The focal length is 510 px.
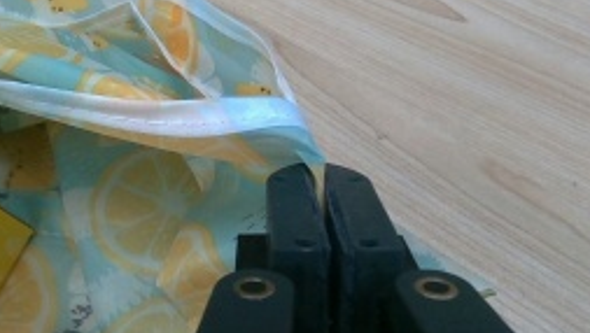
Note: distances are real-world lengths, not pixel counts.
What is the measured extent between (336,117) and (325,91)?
0.039 ft

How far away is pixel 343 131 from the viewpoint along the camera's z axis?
182 millimetres

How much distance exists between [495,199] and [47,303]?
148 millimetres

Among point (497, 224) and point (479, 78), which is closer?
point (497, 224)

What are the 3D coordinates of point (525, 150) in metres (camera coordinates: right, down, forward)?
(0.079, -0.006, 0.177)

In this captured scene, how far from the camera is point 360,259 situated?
7.8cm

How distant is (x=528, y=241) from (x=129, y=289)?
12.6 cm

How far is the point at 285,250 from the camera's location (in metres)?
0.08

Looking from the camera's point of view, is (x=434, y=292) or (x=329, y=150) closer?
(x=434, y=292)

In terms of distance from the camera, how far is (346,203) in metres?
0.09

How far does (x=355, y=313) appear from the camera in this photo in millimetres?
79

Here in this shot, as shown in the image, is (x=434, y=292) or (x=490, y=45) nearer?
(x=434, y=292)

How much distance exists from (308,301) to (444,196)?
10.3 centimetres

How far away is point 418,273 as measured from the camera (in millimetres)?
74

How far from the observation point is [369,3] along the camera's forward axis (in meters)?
0.21

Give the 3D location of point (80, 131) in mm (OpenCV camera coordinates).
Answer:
(-76, -12, 176)

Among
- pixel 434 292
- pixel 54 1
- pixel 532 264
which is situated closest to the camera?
pixel 434 292

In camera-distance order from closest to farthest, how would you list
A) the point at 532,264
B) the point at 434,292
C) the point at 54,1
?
the point at 434,292, the point at 532,264, the point at 54,1

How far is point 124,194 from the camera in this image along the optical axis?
0.17m

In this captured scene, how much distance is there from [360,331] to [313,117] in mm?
114

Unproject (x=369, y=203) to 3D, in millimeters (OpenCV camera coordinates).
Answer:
(13, 7, 93)

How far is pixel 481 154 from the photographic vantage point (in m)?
0.18

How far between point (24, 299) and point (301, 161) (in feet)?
0.34
